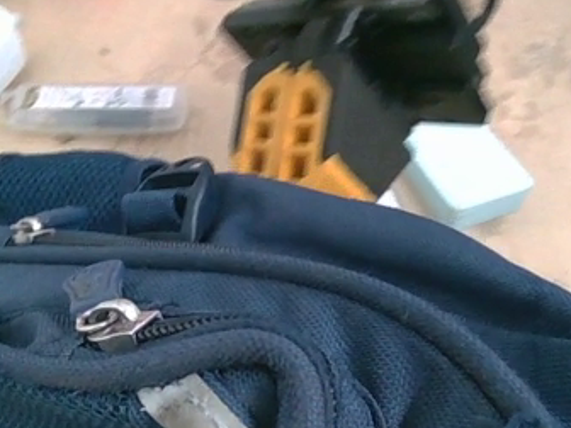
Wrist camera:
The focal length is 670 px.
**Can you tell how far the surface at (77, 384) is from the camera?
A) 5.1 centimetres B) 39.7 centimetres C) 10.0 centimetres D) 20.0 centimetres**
C)

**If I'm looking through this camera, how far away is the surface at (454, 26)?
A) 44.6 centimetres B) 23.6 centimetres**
B)

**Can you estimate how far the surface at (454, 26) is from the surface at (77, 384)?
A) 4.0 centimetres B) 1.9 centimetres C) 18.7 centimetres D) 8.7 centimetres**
C)

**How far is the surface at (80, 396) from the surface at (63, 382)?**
0.3 centimetres

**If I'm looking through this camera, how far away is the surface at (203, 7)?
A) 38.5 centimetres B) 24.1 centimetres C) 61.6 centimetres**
C)

